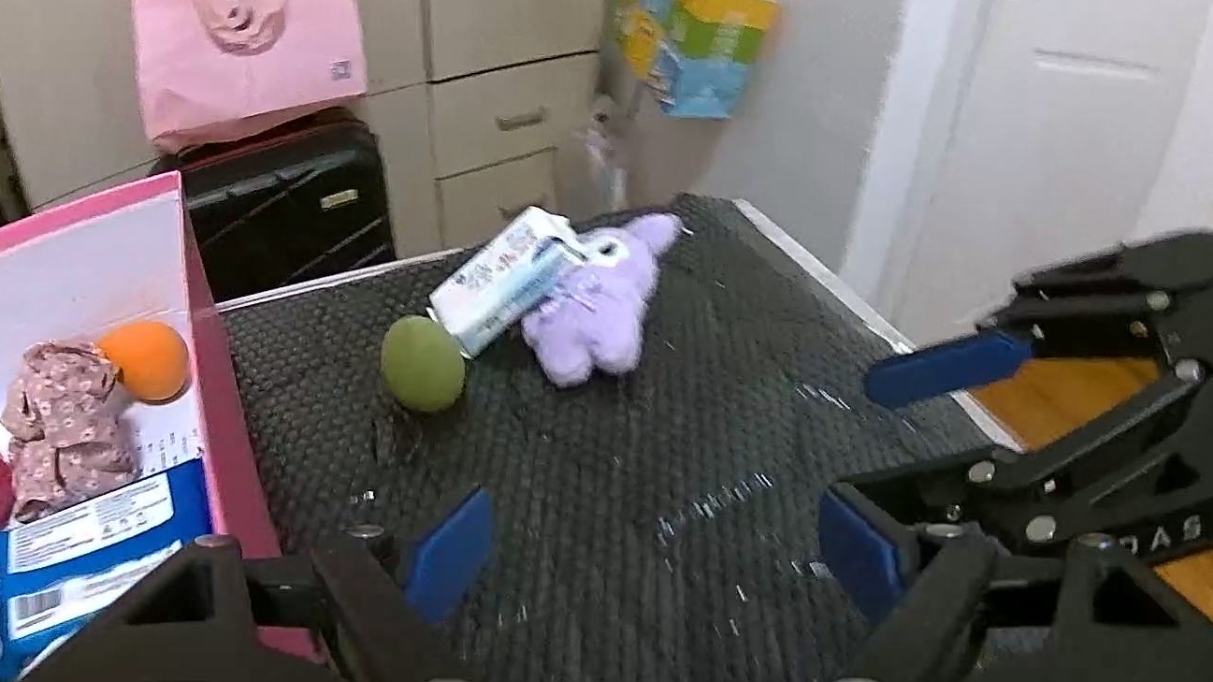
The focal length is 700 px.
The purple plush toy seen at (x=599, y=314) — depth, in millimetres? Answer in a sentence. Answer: Measured from the camera, the purple plush toy seen at (x=599, y=314) is 346 mm away.
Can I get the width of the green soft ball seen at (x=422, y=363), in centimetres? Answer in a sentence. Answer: The green soft ball seen at (x=422, y=363) is approximately 4.7 cm in width.
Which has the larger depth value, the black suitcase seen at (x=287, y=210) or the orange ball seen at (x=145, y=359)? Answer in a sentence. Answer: Checking the black suitcase seen at (x=287, y=210) against the orange ball seen at (x=145, y=359), the farther from the camera turns out to be the black suitcase.
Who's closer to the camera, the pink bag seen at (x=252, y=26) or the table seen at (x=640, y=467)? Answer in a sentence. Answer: Checking the pink bag seen at (x=252, y=26) against the table seen at (x=640, y=467), the one with less depth is the table.
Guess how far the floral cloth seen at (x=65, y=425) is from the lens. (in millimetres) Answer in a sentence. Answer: The depth of the floral cloth seen at (x=65, y=425) is 221 mm.
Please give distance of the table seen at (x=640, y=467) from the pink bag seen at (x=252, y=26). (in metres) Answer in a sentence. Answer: The distance from the table seen at (x=640, y=467) to the pink bag seen at (x=252, y=26) is 0.822 m.
